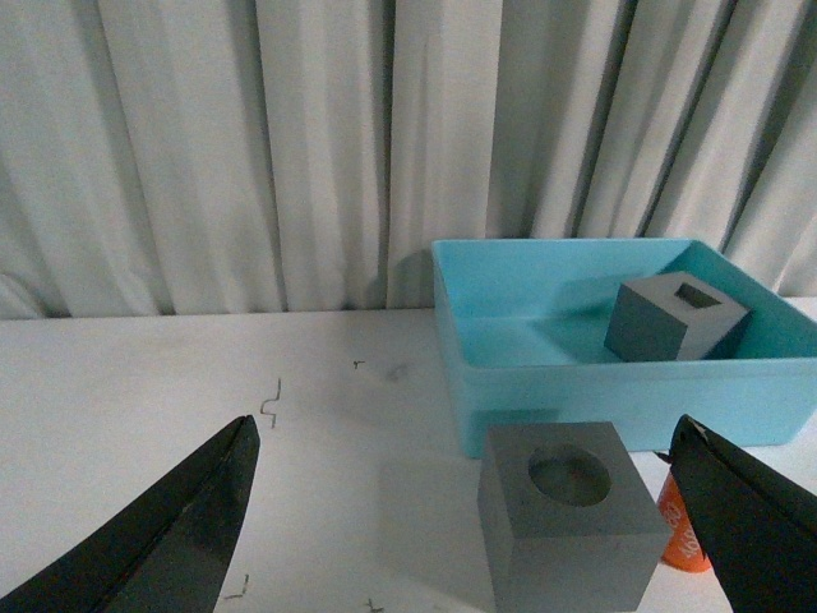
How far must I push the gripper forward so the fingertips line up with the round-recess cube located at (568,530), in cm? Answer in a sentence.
The round-recess cube located at (568,530) lies ahead of the gripper tips, along the gripper axis, by 10.7 centimeters.
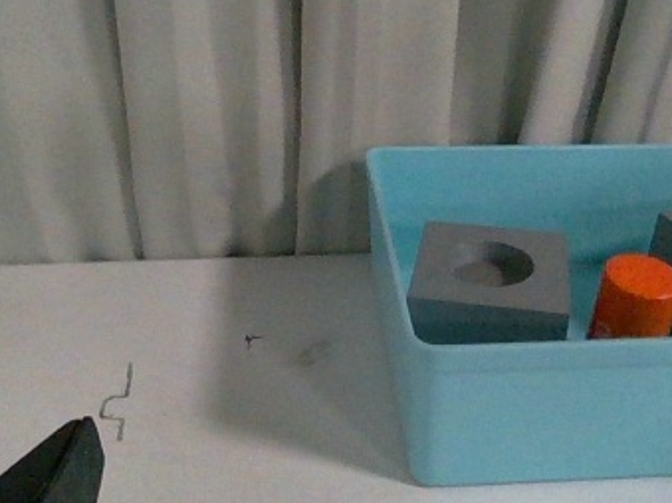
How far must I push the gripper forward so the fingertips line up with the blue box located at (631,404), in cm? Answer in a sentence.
The blue box located at (631,404) lies ahead of the gripper tips, along the gripper axis, by 23.5 centimeters.
